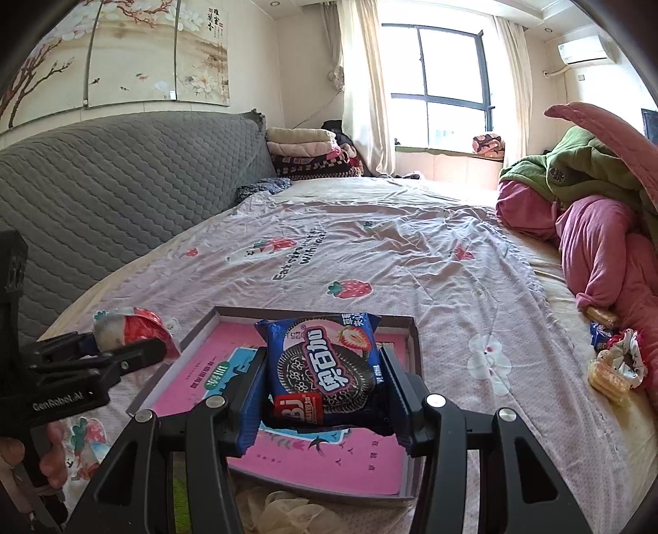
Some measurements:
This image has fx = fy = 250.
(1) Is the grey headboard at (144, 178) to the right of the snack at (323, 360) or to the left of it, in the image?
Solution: Left
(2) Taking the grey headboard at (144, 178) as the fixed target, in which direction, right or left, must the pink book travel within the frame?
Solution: Left
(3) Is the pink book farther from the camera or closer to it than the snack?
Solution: Farther
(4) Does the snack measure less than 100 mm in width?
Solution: Yes
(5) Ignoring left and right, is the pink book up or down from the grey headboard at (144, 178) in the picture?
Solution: Down
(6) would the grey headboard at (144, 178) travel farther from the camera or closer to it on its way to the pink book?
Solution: Closer
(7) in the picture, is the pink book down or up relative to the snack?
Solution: Down
